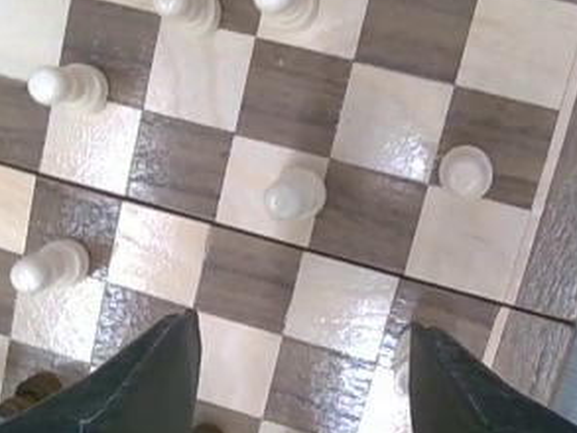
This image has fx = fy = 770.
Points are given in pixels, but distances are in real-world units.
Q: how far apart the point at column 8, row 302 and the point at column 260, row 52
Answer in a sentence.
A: That's roughly 12.0 centimeters.
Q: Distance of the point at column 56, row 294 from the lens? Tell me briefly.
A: Somewhere near 25.8 centimeters.
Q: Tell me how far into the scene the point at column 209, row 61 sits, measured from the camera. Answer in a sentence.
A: I'd estimate 23.8 centimeters.
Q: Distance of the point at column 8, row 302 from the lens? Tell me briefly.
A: Looks like 26.2 centimeters.
